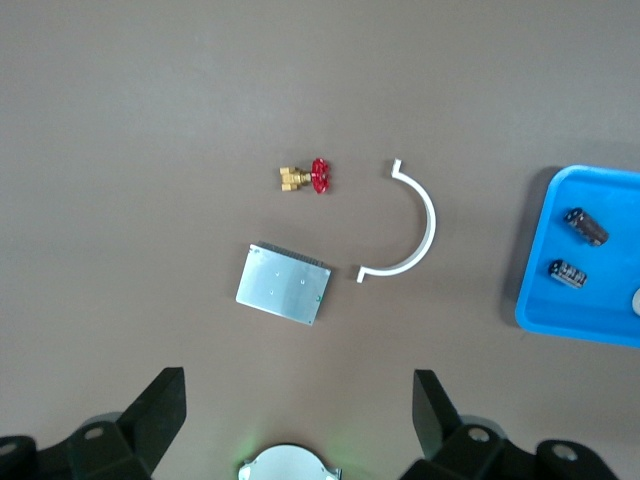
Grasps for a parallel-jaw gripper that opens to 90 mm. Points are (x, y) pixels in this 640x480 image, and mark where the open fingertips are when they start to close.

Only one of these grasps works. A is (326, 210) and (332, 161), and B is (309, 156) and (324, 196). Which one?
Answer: B

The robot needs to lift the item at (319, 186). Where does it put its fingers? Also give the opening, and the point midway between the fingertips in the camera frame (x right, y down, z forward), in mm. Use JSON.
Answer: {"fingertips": [[305, 175], [334, 174]], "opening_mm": 44, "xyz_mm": [-5, -104, 588]}

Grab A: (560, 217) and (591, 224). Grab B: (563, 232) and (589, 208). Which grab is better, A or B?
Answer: B

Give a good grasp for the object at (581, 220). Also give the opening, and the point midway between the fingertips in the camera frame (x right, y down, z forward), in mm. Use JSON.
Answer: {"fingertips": [[570, 237], [593, 214]], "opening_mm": 47, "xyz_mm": [399, -28, 593]}

